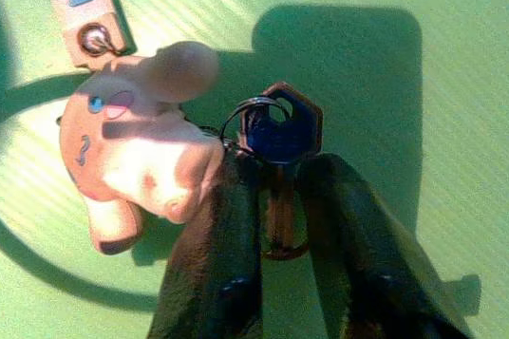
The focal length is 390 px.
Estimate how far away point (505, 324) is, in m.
0.125
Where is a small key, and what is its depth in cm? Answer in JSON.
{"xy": [282, 143], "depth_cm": 9.9}
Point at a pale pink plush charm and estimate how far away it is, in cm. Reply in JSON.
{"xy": [132, 151], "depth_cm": 8.6}
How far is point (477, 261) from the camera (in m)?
0.121
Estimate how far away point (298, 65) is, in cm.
10.7
